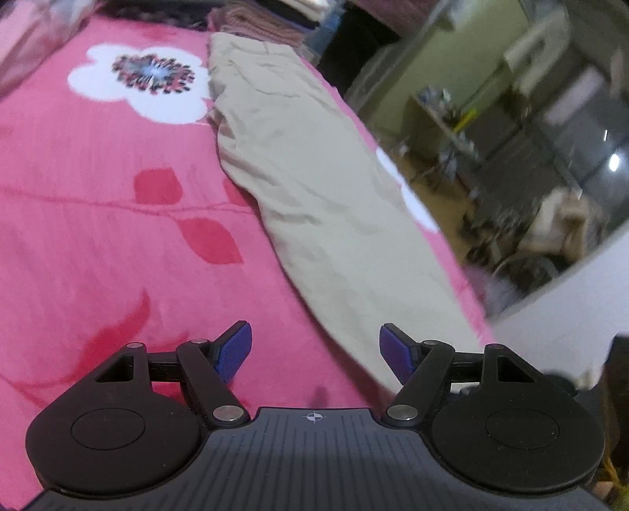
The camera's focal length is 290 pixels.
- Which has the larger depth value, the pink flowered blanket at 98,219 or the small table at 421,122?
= small table
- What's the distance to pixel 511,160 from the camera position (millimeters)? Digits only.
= 2328
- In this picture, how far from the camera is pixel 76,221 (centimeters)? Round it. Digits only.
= 16
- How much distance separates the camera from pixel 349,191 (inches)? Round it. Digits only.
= 14
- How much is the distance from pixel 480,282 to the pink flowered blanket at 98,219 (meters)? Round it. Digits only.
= 1.56
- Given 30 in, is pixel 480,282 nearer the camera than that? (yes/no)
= no
